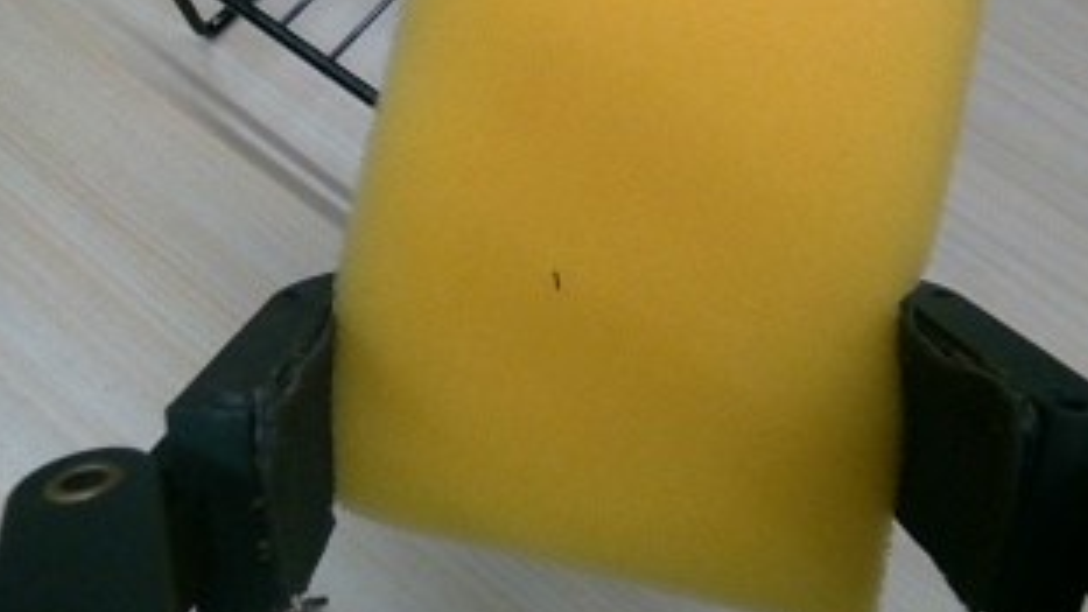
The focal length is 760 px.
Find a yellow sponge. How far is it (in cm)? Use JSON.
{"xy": [662, 141], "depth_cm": 8.8}
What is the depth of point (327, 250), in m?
0.219
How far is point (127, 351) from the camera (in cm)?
20.5
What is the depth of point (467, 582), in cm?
19.5
